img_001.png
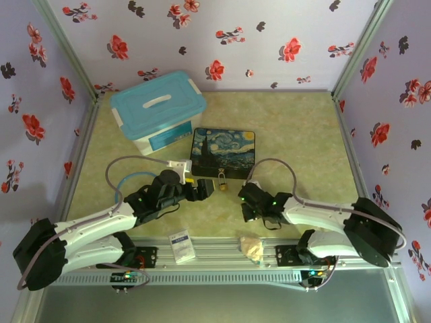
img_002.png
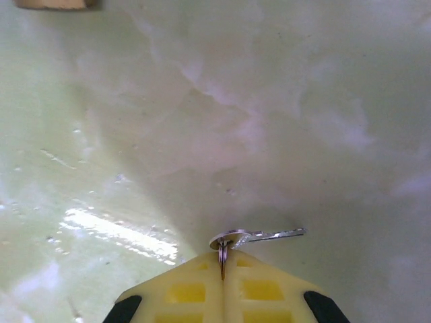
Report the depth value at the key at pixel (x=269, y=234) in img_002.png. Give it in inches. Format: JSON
{"value_in": 3.7}
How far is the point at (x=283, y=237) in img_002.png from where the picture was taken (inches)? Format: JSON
{"value_in": 3.7}
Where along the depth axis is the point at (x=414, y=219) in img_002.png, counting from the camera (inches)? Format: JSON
{"value_in": 3.5}
